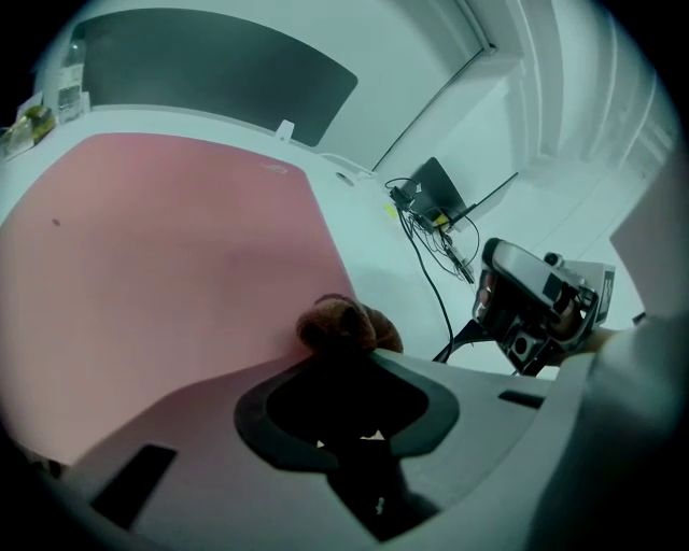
farther from camera (pixel (349, 251) vs pixel (420, 362)) ... pixel (349, 251)
farther from camera (pixel (426, 279) vs pixel (305, 178)) ... pixel (426, 279)
farther from camera (pixel (489, 284) vs pixel (405, 323)) ... pixel (405, 323)
depth reading for pixel (284, 144) (millimeters) ... 347
3D distance between pixel (420, 362) and pixel (489, 284) (millimeters) ... 130
